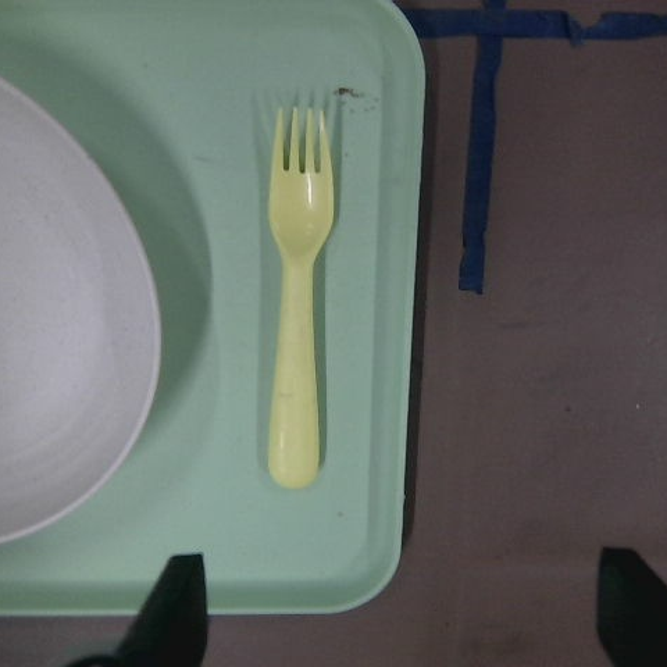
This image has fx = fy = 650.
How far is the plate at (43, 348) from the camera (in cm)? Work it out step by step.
Actual size ≈ 17.2 cm
Opposite edges: (31, 100), (31, 532)
Size in the image = 532 − 100 = 432 px
Distance = focal length × actual size ÷ size in the image = 650 × 17.2 ÷ 432 = 25.9 cm
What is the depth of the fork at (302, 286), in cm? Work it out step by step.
Actual size ≈ 15.9 cm
Opposite edges: (302, 107), (302, 487)
Size in the image = 487 − 107 = 380 px
Distance = focal length × actual size ÷ size in the image = 650 × 15.9 ÷ 380 = 27.2 cm
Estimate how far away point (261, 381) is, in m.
0.277
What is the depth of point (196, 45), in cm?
23.8
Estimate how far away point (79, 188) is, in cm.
24.2
